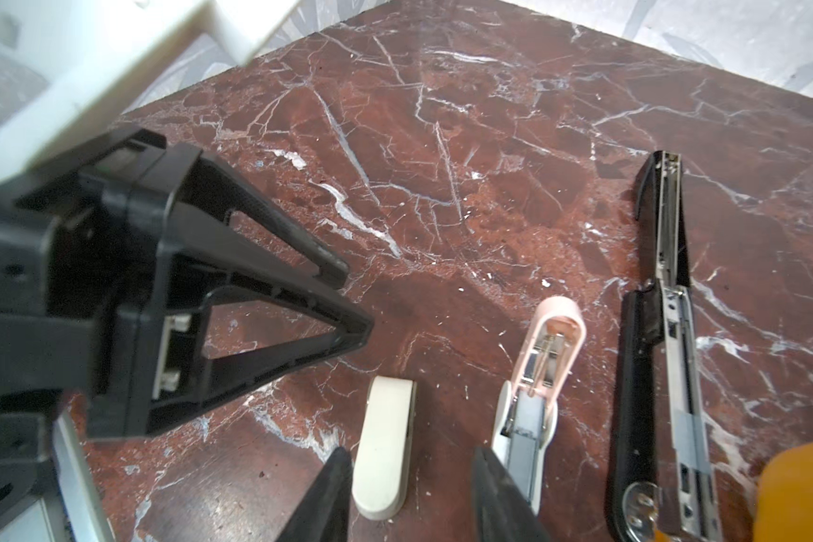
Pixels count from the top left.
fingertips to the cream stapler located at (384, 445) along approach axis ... 4.4 centimeters
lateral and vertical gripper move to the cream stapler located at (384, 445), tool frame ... 1.0 centimeters to the left, 5.1 centimeters down
